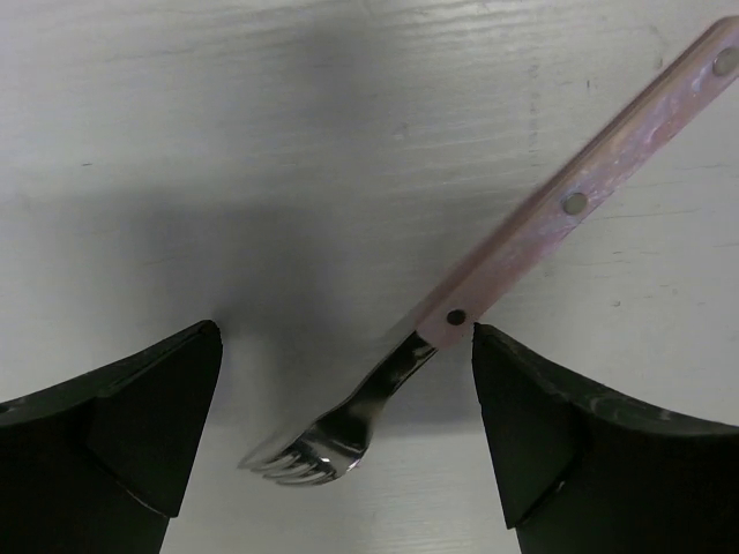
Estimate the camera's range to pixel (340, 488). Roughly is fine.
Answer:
19 cm
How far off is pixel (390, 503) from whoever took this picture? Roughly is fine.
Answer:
20 cm
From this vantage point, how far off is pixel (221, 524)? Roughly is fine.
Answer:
20 cm
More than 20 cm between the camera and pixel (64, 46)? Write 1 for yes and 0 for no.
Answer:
0
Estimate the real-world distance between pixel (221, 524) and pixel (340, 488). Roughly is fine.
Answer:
6 cm
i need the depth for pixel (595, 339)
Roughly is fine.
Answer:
16 cm
